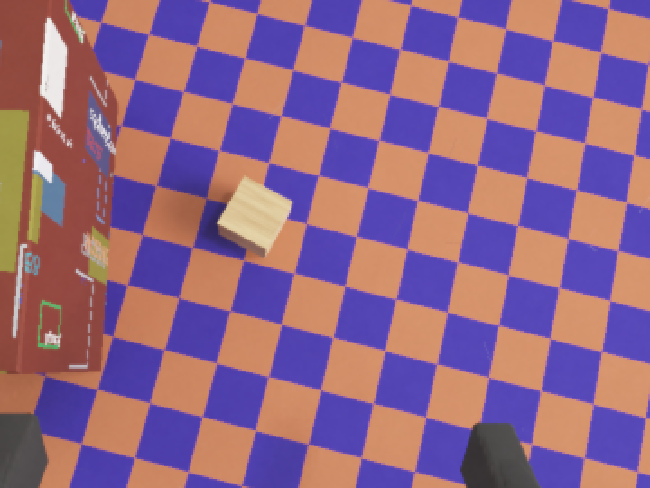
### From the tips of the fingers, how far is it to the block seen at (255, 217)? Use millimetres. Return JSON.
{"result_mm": 107}

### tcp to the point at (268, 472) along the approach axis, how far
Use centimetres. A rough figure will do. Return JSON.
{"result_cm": 6}

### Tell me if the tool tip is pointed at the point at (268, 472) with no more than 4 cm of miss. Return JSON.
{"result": false}

